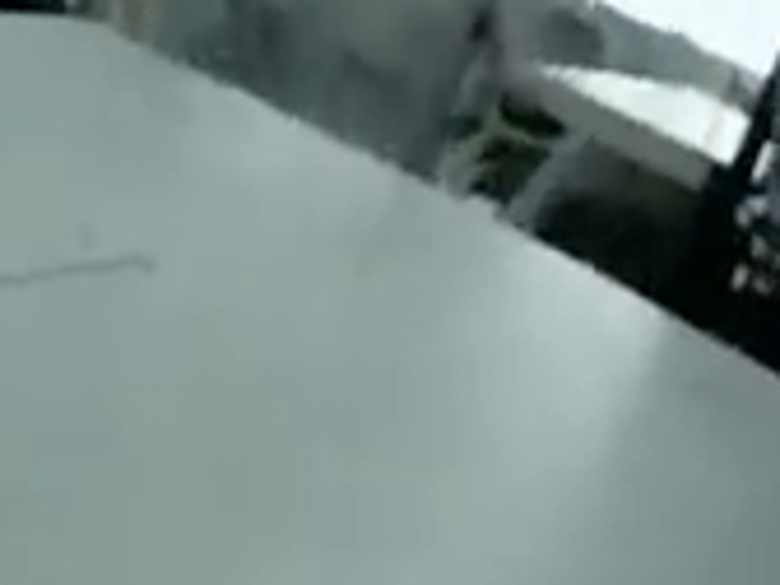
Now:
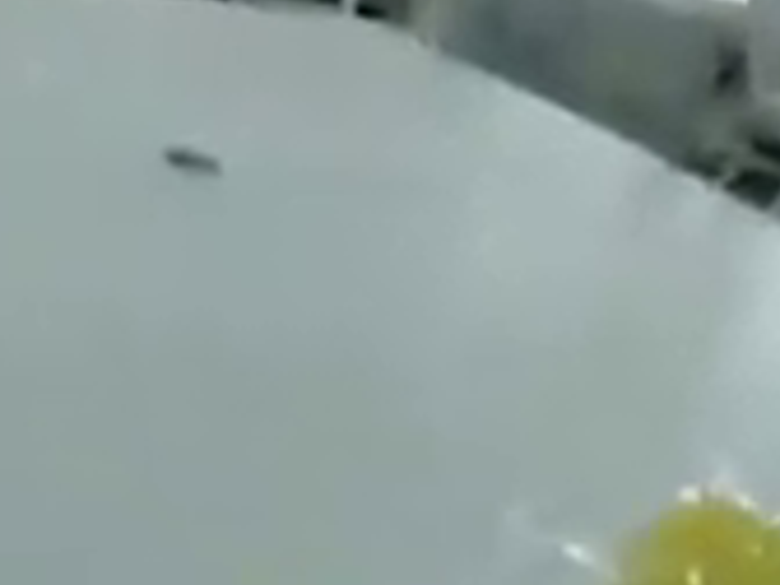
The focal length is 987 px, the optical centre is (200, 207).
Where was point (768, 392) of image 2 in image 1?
[551, 543]
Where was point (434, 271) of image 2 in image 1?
[102, 423]
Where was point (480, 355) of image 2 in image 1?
[158, 573]
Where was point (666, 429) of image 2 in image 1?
out of view
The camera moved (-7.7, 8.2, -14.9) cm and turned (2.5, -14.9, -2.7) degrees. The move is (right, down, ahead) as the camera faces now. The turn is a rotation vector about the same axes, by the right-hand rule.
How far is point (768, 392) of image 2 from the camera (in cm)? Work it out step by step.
In image 1: (551, 543)
Lens distortion: too large to triangulate
Depth by eye ≈ 53.2 cm
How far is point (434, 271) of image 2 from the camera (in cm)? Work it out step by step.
In image 1: (102, 423)
Lens distortion: small
Without the rotation = (102, 423) rotated by (-2.5, 14.9, 2.7) degrees = (349, 472)
Parallax in y = 472 - 271 = 201 px
Pixels from centre = 472 - 207 = 265 px
Depth = (focal length × move down - pixels from centre × move ahead) / parallax = (987 × 8.2 - 265 × (-14.9)) / 201 = (8093.4 - (-3948.5)) / 201 = 12041.9 / 201 = 59.9 cm
